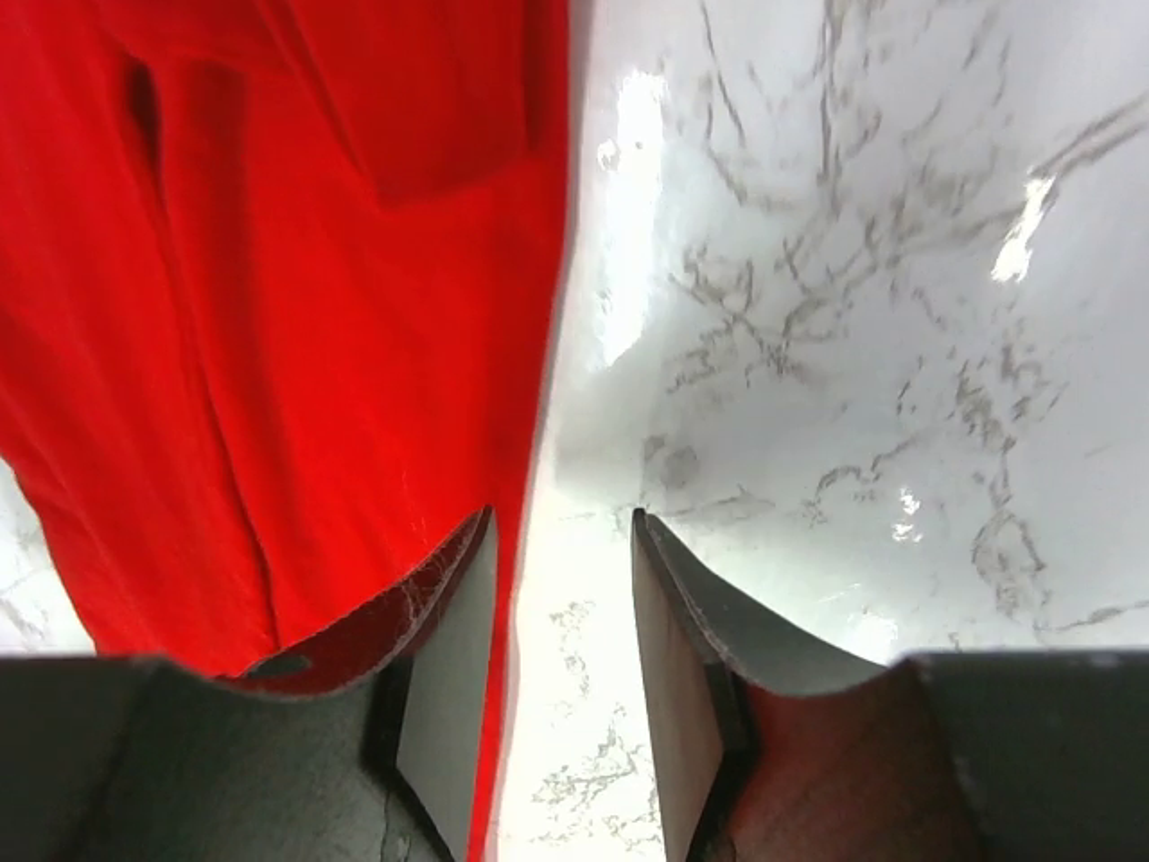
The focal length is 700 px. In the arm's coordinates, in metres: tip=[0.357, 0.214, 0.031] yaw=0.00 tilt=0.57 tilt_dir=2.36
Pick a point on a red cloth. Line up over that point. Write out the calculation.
Red cloth: at (280, 211)
Spot straight below the gripper: (593, 491)
Error right in the image ≈ -0.074 m
Error up in the image ≈ 0.059 m
Image right, in the arm's axes = (cos(yaw), sin(yaw)) = (cos(0.00), sin(0.00)) = (1.000, 0.000)
Image up, in the arm's axes = (-sin(yaw), cos(yaw)) = (0.000, 1.000)
Move = error right × image right + error up × image up = -0.074 × (1.000, 0.000) + 0.059 × (0.000, 1.000) = (-0.074, 0.059) m
New position = tip + move = (0.357, 0.214) + (-0.074, 0.059) = (0.283, 0.273) m
Distance to move = √((-0.074)² + 0.059²) = 0.095 m
Lined up already (within 0.02 m)? 0.095 ≥ 0.02, so no
